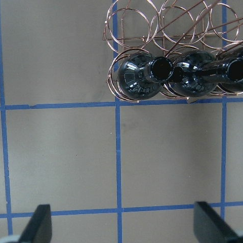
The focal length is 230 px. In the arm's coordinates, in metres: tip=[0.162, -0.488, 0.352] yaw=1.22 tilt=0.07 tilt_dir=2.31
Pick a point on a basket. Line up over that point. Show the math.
Basket: pixel (162, 20)
Spot straight below the gripper: (103, 143)
Offset right in the image ~ 0.128 m
Offset up in the image ~ 0.261 m
Image right, in the arm's axes = (cos(yaw), sin(yaw)) = (cos(1.22), sin(1.22)) = (0.344, 0.939)
Image up, in the arm's axes = (-sin(yaw), cos(yaw)) = (-0.939, 0.344)
Move = offset right * image right + offset up * image up = 0.128 * (0.344, 0.939) + 0.261 * (-0.939, 0.344) = (-0.201, 0.210) m
Target = tip + move = (0.162, -0.488) + (-0.201, 0.210) = (-0.039, -0.278) m
Length of the move = sqrt((-0.201)**2 + 0.210**2) = 0.291 m
Lined up before moving (within 0.02 m)? 0.291 >= 0.02, so no
